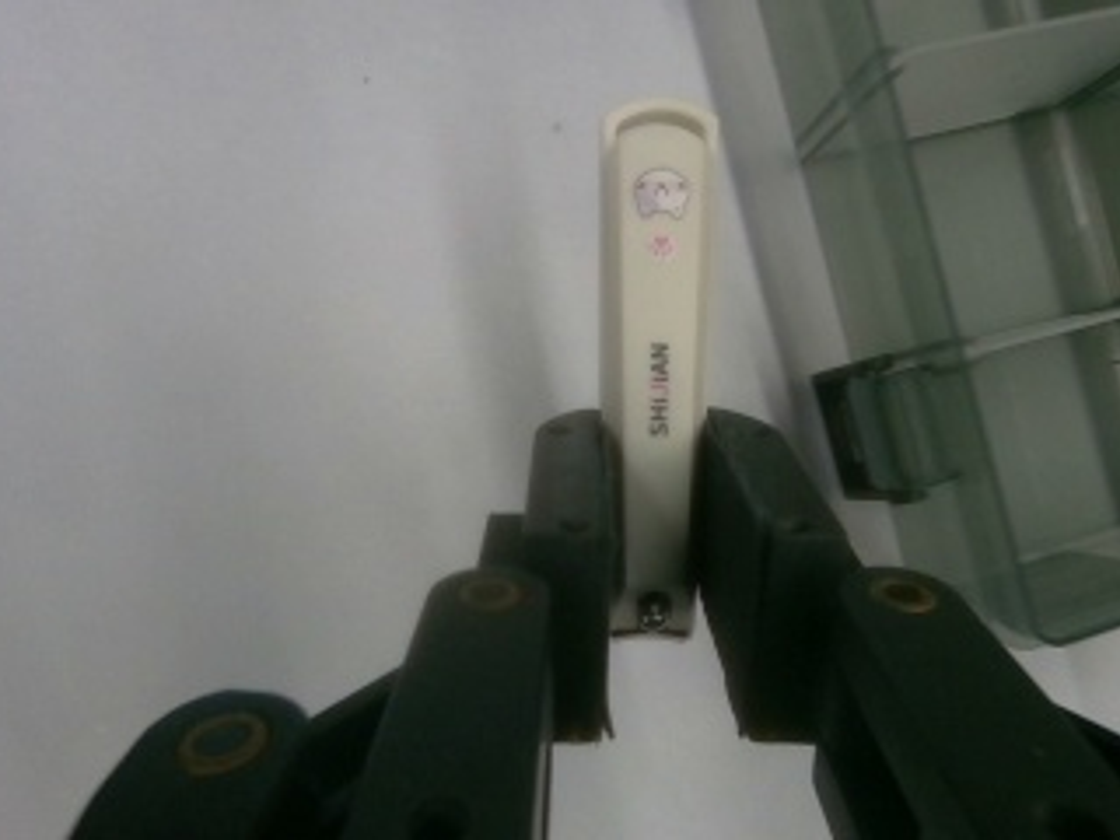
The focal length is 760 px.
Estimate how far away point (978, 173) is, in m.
0.17
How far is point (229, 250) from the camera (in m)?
0.15
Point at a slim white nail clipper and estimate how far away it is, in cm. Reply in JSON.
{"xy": [659, 134], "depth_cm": 8.0}
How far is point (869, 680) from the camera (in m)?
0.06
